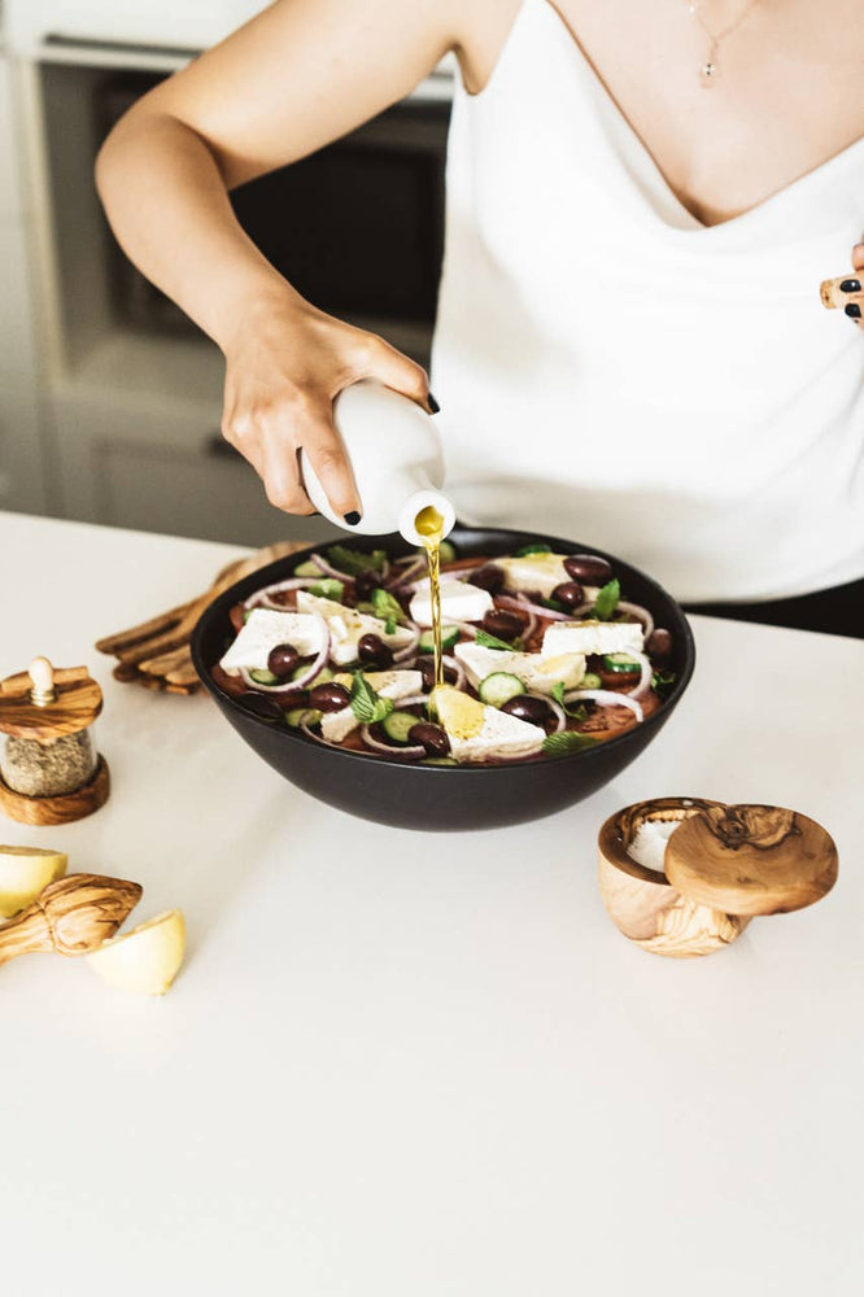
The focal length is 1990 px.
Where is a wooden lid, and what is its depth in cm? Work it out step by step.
Position in the image: (751, 859)
Opposite edges: (666, 855), (836, 864)
Span in the image = sqrt((836 - 666)**2 + (864 - 855)**2) = 170 px
Physical span ~ 9.2 cm
Distance from the camera = focal length * physical span / span in the image = 1990 * 9.2 / 170 = 107.7 cm
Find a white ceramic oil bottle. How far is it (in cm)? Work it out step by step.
Position in the image: (387, 462)
Opposite edges: (362, 379), (411, 544)
Span in the image = sqrt((411 - 362)**2 + (544 - 379)**2) = 172 px
Physical span ~ 10.1 cm
Distance from the camera = focal length * physical span / span in the image = 1990 * 10.1 / 172 = 116.9 cm
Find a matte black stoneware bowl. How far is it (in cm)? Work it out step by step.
Position in the image: (441, 782)
Opposite edges: (231, 724), (671, 712)
Span in the image = sqrt((671 - 231)**2 + (724 - 712)**2) = 440 px
Physical span ~ 25.2 cm
Distance from the camera = focal length * physical span / span in the image = 1990 * 25.2 / 440 = 114.0 cm
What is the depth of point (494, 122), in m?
1.552
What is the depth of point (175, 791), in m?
1.275
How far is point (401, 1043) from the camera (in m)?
1.091
